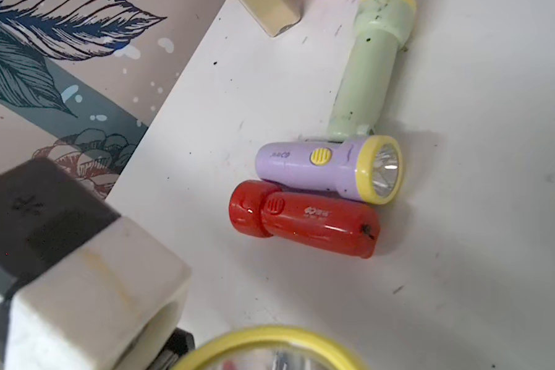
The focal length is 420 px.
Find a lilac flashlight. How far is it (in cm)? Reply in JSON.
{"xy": [355, 168], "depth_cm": 28.5}
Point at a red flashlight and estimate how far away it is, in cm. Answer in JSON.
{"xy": [334, 224], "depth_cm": 29.0}
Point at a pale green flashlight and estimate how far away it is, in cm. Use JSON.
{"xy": [384, 21], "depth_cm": 32.1}
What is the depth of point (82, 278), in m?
0.078
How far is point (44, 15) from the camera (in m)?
0.540
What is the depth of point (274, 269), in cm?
35.8
